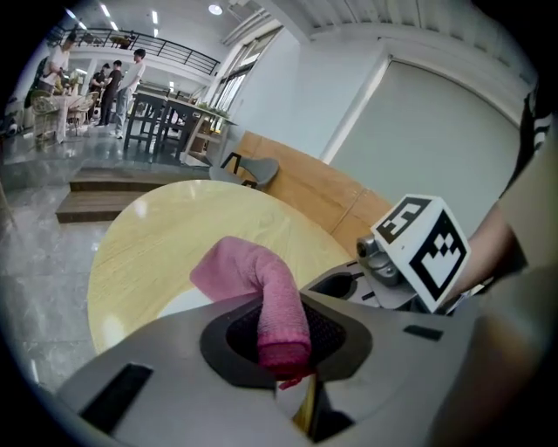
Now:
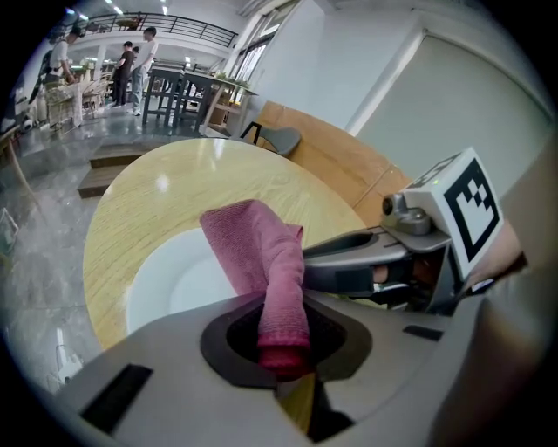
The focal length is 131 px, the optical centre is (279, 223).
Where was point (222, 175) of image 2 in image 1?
[212, 225]
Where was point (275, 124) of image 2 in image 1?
[254, 154]
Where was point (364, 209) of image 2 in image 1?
[342, 232]
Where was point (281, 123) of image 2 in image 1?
[259, 153]
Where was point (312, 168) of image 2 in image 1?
[291, 196]
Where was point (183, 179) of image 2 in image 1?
[175, 233]
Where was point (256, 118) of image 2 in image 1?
[236, 148]
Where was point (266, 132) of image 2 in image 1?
[245, 161]
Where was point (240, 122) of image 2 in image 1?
[220, 151]
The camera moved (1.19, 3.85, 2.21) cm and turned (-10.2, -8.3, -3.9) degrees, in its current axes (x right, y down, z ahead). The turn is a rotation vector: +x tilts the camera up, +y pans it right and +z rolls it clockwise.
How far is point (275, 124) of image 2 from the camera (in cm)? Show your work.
Same point in image 1: (254, 154)
Lens distortion: too large to triangulate
Depth ≈ 124.3 cm
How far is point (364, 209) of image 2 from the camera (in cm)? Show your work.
Same point in image 1: (342, 232)
Lens distortion: too large to triangulate
Depth ≈ 77.4 cm
